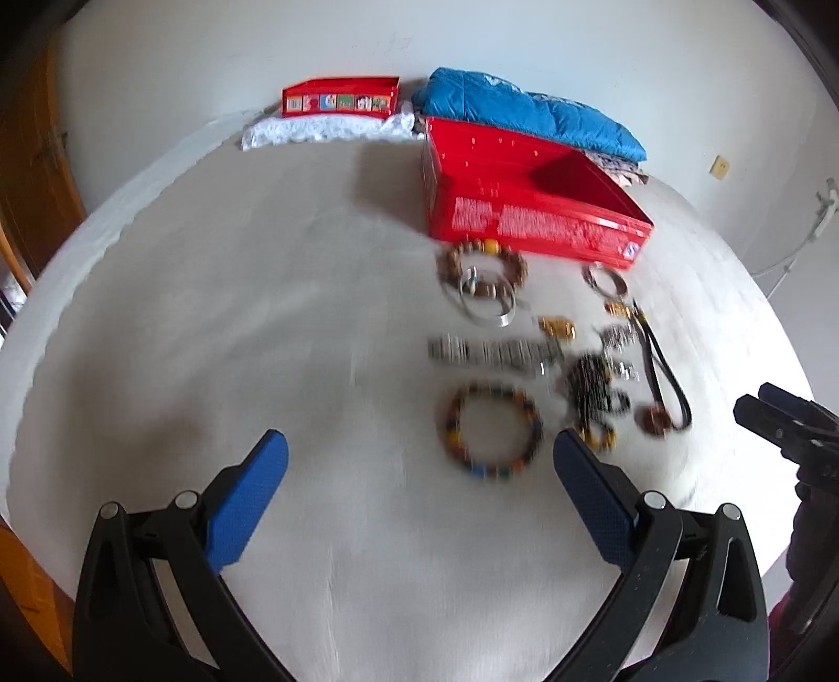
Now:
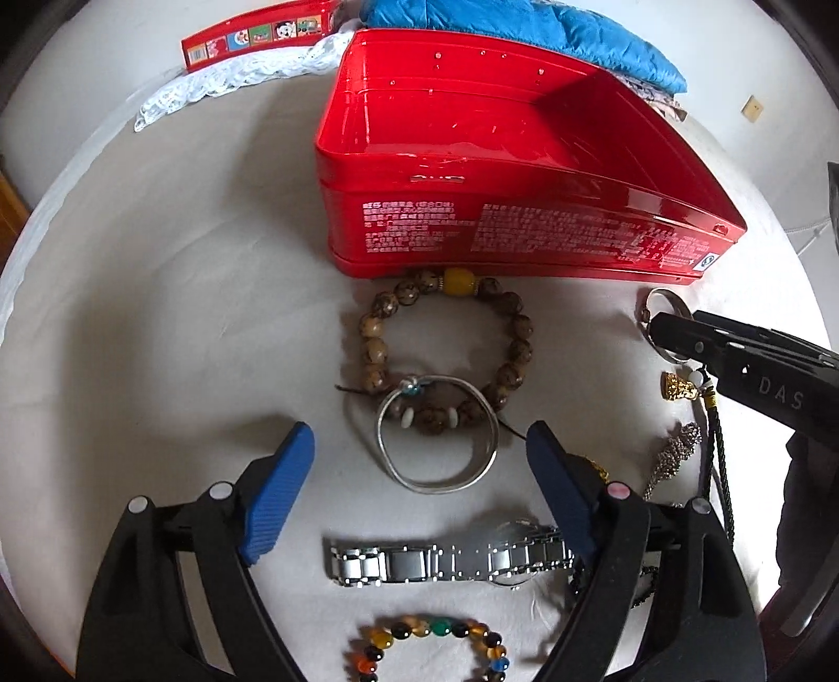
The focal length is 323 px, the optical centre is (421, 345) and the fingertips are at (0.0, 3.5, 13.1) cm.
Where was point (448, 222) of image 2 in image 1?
[488, 214]
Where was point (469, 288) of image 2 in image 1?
[496, 249]
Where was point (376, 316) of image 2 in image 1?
[455, 251]
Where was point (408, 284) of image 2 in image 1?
[469, 242]
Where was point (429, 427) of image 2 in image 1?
[482, 296]
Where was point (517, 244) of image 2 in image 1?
[518, 231]
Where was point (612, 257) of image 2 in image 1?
[567, 241]
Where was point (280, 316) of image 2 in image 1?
[406, 248]
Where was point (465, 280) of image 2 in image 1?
[494, 245]
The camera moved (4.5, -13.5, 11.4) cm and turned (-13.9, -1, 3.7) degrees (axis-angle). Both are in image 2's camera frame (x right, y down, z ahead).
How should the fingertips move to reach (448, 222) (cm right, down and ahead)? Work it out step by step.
Match in image 1: (488, 214)
Lens distortion: too large to triangulate
Depth by eye ≈ 11.8 cm
Right of the camera ≈ 1.0 cm
Down from the camera ≈ -4.7 cm
Offset = (right, down, depth) − fingertips = (1.0, -4.7, 11.8) − (0.0, 3.5, 13.1) = (1.0, -8.2, -1.3) cm
Between the fingers? no
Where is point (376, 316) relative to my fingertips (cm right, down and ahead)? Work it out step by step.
Match in image 1: (455, 251)
Lens distortion: small
Without the rotation = (455, 251) rotated by (13.9, 1, -3.7) degrees = (455, 155)
Disparity in y = 155 − 316 = -161 px
Pixels from centre = 155 − 345 = -190 px
Depth = (focal length × move down − pixels from centre × move ahead) ÷ disparity = (323 × (-13.5) − (-190) × 11.4) ÷ (-161) = (-4360.5 − (-2166)) ÷ (-161) = -2194.5 ÷ (-161) = 13.6 cm
Right of the camera = (x − centre x) × depth ÷ focal length = (376 − 421) × 13.6 ÷ 323 = -1.9 cm
Down from the camera = (y − centre y) × depth ÷ focal length = (316 − 345) × 13.6 ÷ 323 = -1.2 cm
Offset = (right, down, depth) − fingertips = (-1.9, -1.2, 13.6) − (0.0, 3.5, 13.1) = (-1.9, -4.7, 0.5) cm
Between the fingers? no
